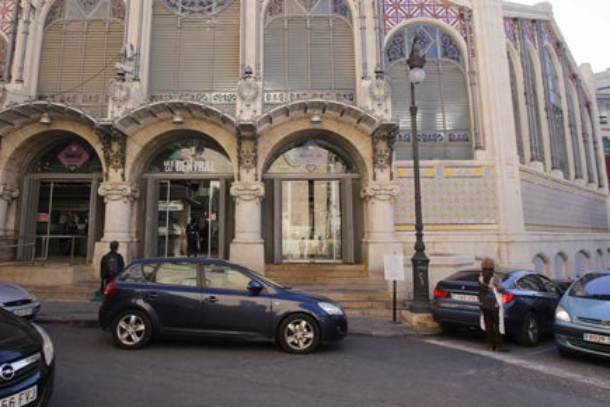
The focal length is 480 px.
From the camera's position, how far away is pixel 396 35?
18.0 m

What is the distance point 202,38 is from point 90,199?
7338 millimetres

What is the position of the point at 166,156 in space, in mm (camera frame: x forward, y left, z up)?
(17185, 5153, 1746)

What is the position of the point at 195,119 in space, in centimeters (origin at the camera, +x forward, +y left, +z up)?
(1598, 378, 288)

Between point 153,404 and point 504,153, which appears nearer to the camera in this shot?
point 153,404

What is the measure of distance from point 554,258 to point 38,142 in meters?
20.4

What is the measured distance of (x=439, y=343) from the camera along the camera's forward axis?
31.7 ft

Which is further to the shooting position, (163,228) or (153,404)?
(163,228)

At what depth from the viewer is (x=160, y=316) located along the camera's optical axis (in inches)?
314

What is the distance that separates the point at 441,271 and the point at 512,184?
498 cm

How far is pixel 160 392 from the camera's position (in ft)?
18.7

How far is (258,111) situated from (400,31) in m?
6.59

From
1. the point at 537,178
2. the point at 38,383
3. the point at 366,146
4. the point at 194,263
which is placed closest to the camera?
the point at 38,383

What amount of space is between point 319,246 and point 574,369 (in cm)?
1036

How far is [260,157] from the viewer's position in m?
16.1

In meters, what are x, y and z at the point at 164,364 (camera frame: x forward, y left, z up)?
(7.01, 2.05, -2.30)

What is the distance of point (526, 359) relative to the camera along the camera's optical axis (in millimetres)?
8632

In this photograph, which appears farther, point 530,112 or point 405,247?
point 530,112

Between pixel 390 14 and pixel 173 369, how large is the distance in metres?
15.5

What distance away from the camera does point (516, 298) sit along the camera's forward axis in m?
9.91

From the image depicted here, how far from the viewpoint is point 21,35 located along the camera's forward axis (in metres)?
16.8

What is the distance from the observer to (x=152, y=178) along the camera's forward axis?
55.4ft

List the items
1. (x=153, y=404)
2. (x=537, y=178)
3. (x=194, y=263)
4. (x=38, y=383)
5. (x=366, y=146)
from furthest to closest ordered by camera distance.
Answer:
1. (x=537, y=178)
2. (x=366, y=146)
3. (x=194, y=263)
4. (x=153, y=404)
5. (x=38, y=383)
